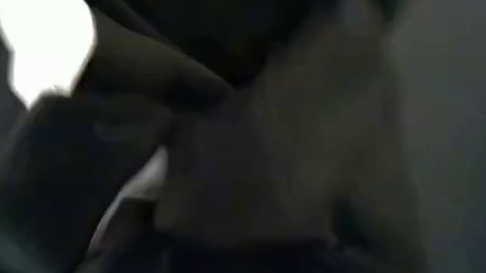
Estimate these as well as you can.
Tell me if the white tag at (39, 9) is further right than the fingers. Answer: No.
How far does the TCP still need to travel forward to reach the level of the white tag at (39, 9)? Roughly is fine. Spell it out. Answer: Thirty-eight millimetres.
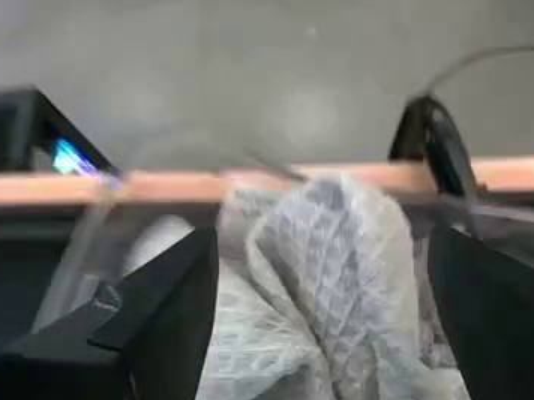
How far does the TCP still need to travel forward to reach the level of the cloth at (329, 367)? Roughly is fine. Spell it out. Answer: Twenty-one millimetres.
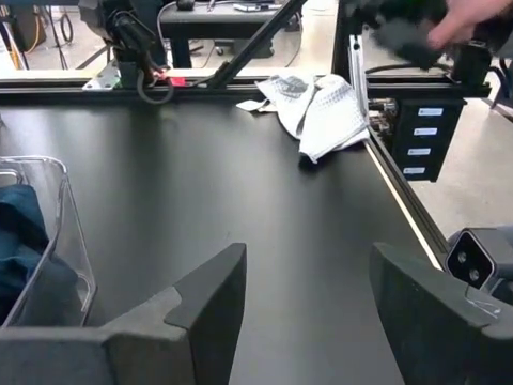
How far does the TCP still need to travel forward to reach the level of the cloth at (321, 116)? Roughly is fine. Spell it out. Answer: Four hundred two millimetres.
